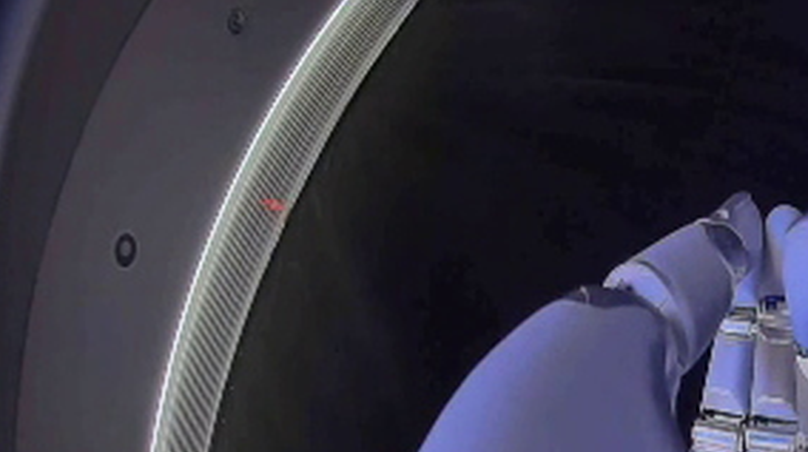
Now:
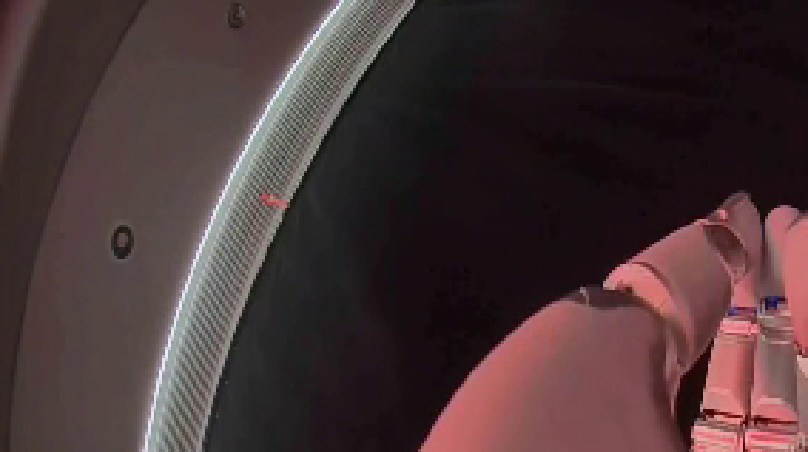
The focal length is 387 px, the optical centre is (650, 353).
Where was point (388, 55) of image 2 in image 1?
[389, 56]
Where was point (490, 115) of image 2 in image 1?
[491, 114]
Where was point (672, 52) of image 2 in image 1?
[674, 48]
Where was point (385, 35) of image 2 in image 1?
[386, 36]
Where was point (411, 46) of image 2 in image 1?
[411, 47]
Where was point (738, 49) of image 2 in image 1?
[741, 44]
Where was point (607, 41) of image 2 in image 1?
[608, 37]
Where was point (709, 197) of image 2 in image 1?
[712, 195]
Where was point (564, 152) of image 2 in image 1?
[566, 150]
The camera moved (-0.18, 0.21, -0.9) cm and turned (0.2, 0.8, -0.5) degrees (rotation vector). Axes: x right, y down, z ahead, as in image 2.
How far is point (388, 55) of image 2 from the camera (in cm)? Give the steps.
Match in image 1: (389, 56)
Lens distortion: too large to triangulate
Depth by eye ≈ 100.3 cm
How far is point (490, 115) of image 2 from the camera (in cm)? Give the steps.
Match in image 1: (491, 114)
Lens distortion: too large to triangulate
Depth by eye ≈ 79.4 cm
